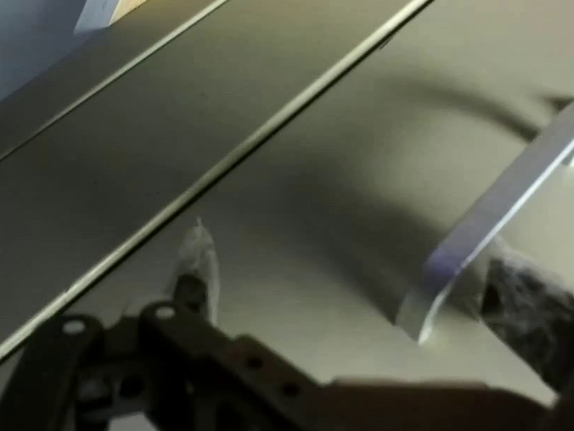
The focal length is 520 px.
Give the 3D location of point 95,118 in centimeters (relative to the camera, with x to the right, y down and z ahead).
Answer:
(-8.8, -4.5, 23.2)

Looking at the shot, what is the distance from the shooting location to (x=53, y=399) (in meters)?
0.087

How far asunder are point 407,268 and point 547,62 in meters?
0.113

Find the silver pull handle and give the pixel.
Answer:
[499,192]

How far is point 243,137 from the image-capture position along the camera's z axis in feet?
0.706

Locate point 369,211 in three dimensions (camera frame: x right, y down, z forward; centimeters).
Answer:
(3.0, -0.1, 19.1)

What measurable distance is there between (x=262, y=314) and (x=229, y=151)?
0.073m

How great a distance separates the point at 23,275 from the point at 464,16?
219mm

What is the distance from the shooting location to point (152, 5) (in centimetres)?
27.7

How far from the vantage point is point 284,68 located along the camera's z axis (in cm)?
23.6

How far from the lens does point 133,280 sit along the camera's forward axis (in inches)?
7.25

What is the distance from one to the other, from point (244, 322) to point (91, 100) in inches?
5.42

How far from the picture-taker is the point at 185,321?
0.109 m

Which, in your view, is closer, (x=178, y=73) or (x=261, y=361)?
(x=261, y=361)

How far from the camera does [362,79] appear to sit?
0.751 ft

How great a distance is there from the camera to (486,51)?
0.229 m

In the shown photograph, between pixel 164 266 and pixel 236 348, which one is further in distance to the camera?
pixel 164 266

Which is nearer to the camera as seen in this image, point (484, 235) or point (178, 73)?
point (484, 235)
